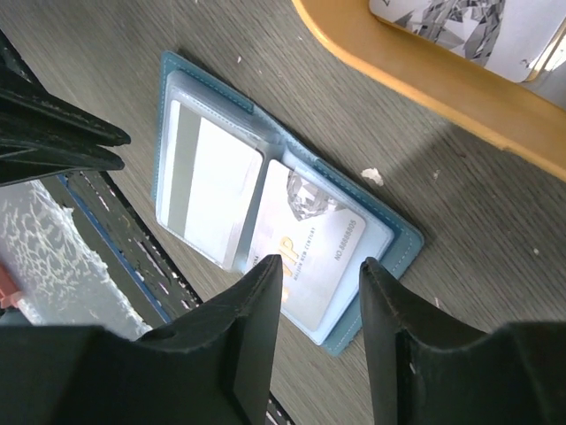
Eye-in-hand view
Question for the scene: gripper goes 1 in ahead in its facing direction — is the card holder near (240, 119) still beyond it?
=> yep
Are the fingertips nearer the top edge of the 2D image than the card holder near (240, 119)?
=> nope
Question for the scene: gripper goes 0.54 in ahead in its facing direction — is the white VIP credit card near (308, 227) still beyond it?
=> yep
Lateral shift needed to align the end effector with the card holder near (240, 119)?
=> left 1.4 in
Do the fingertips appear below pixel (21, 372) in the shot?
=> nope
